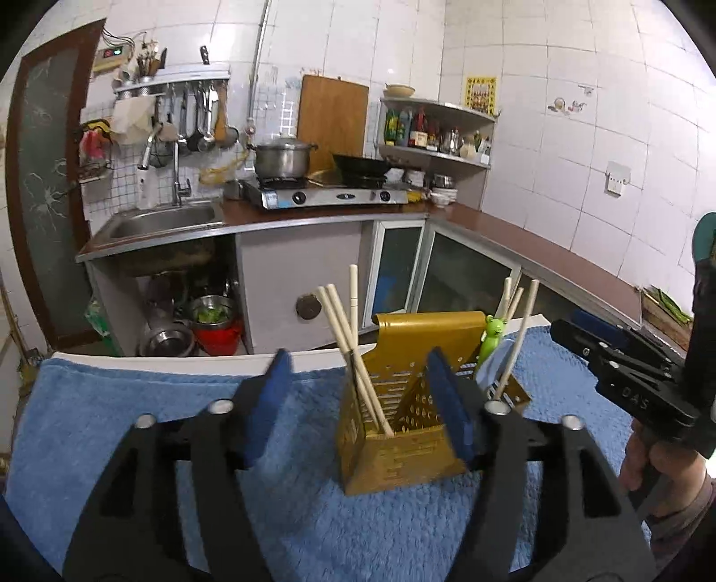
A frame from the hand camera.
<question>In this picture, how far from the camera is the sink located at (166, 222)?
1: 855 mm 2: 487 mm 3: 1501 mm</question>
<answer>1</answer>
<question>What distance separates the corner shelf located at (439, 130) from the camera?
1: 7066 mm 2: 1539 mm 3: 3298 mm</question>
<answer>2</answer>
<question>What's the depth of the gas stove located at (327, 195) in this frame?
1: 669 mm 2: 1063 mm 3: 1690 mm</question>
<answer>2</answer>
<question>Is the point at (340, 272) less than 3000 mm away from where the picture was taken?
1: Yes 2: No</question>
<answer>1</answer>
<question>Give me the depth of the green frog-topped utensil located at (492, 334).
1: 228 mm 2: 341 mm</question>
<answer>1</answer>
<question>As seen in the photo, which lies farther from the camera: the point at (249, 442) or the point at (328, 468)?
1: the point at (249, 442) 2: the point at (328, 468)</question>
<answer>2</answer>
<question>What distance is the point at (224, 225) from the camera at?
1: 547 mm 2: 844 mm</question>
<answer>2</answer>
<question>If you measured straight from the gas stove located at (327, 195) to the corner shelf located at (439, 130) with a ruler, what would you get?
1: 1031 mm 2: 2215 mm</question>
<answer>1</answer>
